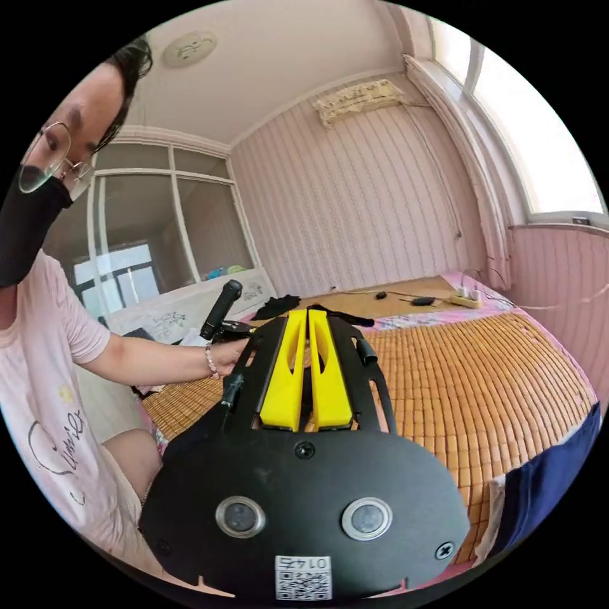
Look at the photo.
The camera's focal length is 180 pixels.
Input: For my depth test, please say which of pixel (317, 224) and pixel (435, 415) is the farther object.
Output: pixel (317, 224)
Input: Range to pixel (441, 217)? Give it in m. A rough figure will do. Leave out the unit.
Output: 1.3
Input: Quick one: pixel (195, 237) or pixel (169, 412), which is farther out from the camera?
Output: pixel (195, 237)
Input: What's the depth of pixel (387, 217) in this frame? Give it in m. A rough figure will do. Leave out the unit.
Output: 1.5
Input: Pixel (196, 215) from pixel (195, 237), distance? Give it in m. A rough figure will do. Leave out the unit.
Output: 0.3
Input: What's the spatial distance between pixel (435, 415) and pixel (441, 217)? Give it in m. A rough figure will do. Leave out the unit.
Output: 1.9
